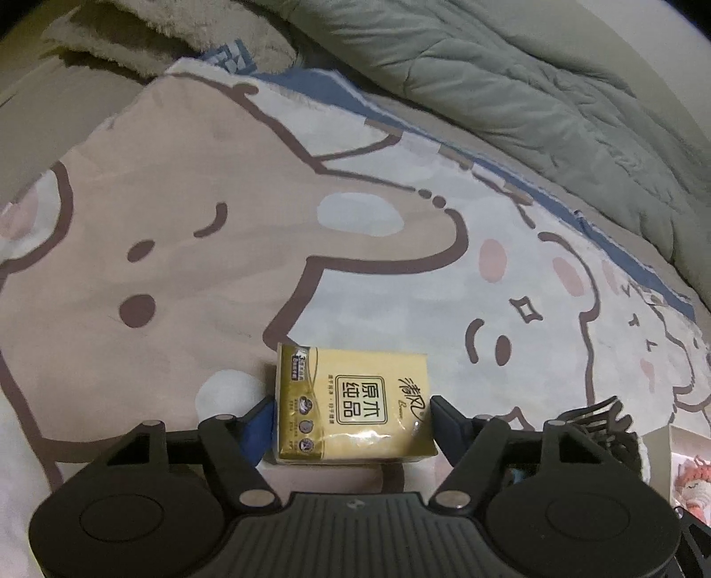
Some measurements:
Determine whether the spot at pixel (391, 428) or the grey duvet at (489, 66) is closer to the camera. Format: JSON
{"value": "spot at pixel (391, 428)"}

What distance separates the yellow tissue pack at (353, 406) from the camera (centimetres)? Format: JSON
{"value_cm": 14}

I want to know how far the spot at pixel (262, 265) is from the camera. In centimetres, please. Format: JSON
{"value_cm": 20}

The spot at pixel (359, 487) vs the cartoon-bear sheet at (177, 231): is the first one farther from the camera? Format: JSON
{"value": false}

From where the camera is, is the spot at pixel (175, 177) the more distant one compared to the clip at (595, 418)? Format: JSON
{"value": true}

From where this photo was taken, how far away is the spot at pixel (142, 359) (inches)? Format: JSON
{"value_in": 6}

